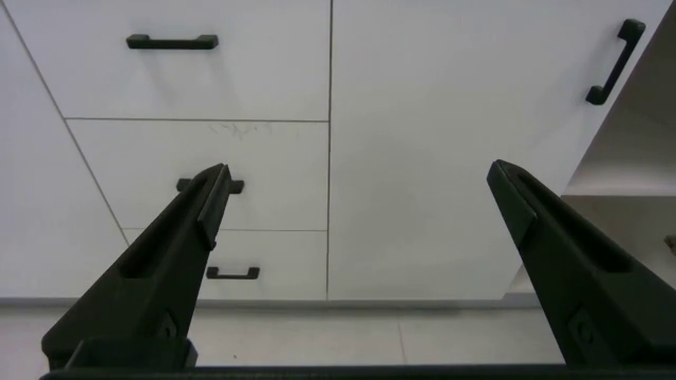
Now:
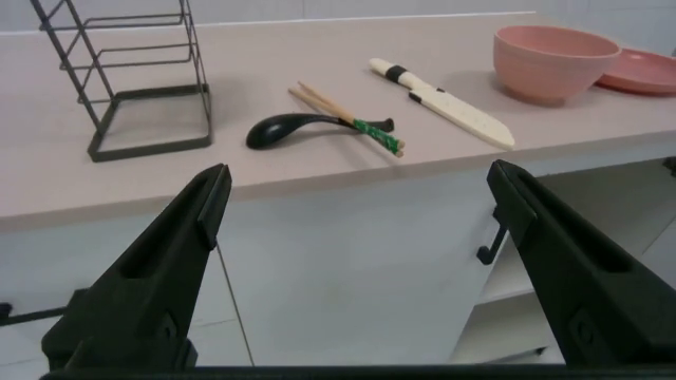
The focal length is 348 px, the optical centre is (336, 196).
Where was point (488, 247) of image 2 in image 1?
[601, 85]
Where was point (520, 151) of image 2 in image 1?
out of view
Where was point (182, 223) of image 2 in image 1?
on the gripper
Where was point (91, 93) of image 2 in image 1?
out of view
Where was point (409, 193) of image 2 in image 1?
out of view
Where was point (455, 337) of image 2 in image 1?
hidden
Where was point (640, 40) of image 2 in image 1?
out of view
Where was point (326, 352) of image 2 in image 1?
[399, 201]
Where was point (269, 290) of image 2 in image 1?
[365, 84]
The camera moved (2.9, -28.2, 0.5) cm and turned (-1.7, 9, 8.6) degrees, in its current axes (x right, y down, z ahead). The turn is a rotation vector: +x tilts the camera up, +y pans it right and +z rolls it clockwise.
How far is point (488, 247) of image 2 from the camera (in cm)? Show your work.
Match in image 1: (601, 85)
Lens distortion: small
Without the rotation = (601, 85) rotated by (1.7, -9, -8.6) degrees = (508, 53)
Disparity in y = 53 - 247 = -194 px
Pixels from centre = 53 - 196 = -143 px
Depth = (focal length * move down - pixels from centre * move ahead) / disparity = (348 * (-28.2) - (-143) * 0.5) / (-194) = (-9813.6 - (-71.5)) / (-194) = -9742.1 / (-194) = 50.2 cm
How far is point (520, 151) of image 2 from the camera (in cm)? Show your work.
Match in image 1: out of view, so can't triangulate
Estimated depth ~ 37.5 cm
